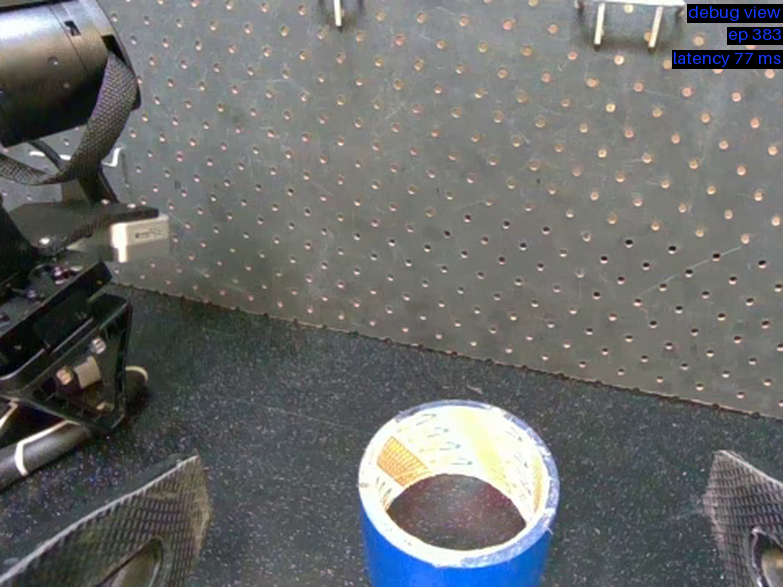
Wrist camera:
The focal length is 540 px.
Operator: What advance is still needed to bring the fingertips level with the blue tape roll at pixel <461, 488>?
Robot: 0.134 m.
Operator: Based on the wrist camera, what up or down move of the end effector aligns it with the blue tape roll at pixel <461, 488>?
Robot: Down: 0.156 m.
